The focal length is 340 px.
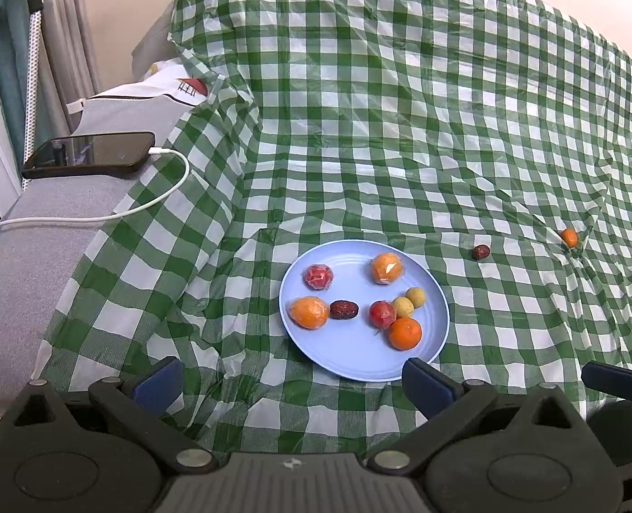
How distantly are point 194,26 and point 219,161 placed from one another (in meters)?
0.358

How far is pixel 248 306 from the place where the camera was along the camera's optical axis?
37.7 cm

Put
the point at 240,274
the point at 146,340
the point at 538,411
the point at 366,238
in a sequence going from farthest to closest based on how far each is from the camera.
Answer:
the point at 366,238 > the point at 240,274 > the point at 146,340 > the point at 538,411

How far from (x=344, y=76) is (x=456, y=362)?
557 mm

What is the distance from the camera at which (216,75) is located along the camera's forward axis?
1.589 feet

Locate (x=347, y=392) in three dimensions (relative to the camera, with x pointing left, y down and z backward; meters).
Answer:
(-0.033, 0.137, -0.321)

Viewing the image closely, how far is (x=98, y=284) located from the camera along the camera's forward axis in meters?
0.232

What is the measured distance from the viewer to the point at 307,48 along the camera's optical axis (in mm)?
580

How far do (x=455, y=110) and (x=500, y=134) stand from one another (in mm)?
118

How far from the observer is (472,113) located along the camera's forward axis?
630 millimetres

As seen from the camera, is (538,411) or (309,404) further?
(309,404)

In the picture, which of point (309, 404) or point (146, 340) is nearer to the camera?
point (146, 340)

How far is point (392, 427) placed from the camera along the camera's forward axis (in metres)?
0.283

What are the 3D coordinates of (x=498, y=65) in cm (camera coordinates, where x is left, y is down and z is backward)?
(-41.2, -43.1, -58.2)

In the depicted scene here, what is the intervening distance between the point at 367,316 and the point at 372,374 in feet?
0.246

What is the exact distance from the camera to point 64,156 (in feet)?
0.960

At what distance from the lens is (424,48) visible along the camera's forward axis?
581 millimetres

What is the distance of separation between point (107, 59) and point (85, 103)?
1.889ft

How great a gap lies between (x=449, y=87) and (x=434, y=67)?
55 mm

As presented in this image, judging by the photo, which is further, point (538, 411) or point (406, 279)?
point (406, 279)

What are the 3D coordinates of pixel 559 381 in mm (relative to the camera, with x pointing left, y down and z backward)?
(-310, 149, -319)

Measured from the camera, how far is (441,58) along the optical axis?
588 millimetres

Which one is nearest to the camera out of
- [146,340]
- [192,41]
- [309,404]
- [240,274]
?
[146,340]
